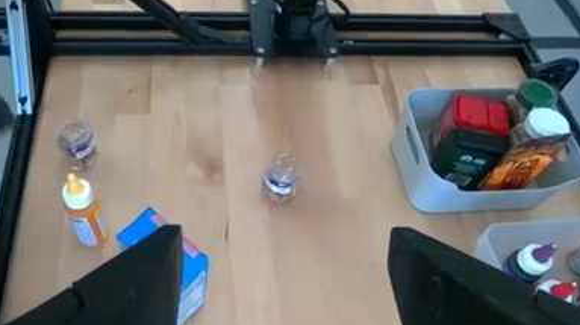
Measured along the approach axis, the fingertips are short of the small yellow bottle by 33.8 centimeters.
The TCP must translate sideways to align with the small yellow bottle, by 16.8 centimeters left.
